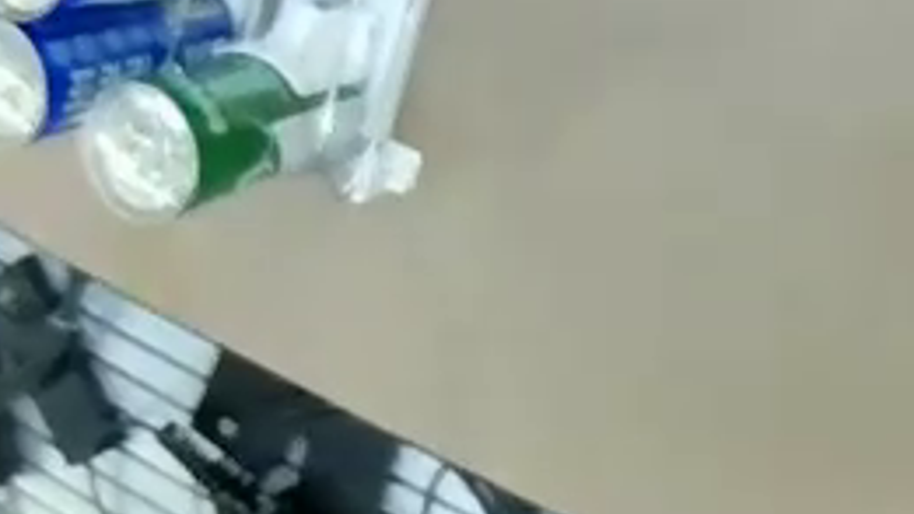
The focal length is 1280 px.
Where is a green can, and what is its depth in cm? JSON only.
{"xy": [173, 145], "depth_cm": 42.6}
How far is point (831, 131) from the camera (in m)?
0.498
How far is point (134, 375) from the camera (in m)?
0.840
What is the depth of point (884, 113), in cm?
49.0
